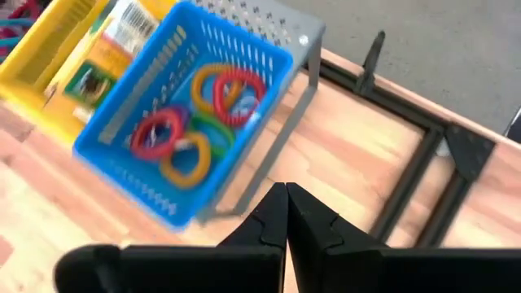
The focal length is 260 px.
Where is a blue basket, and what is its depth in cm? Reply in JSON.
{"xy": [196, 40], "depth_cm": 24.8}
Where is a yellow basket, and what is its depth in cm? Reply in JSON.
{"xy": [29, 67], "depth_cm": 23.9}
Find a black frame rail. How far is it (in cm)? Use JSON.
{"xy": [470, 146], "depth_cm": 34.6}
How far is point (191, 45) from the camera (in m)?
0.247
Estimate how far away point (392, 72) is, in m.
1.259
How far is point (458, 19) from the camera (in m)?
1.272
